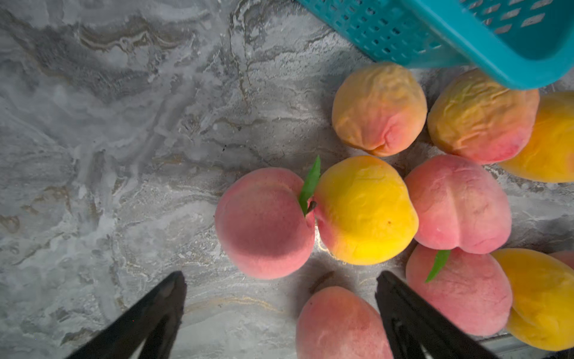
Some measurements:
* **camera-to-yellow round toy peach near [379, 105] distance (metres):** 0.137
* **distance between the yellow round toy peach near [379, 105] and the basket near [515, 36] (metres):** 0.083
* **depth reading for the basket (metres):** 0.120
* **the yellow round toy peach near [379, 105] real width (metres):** 0.067
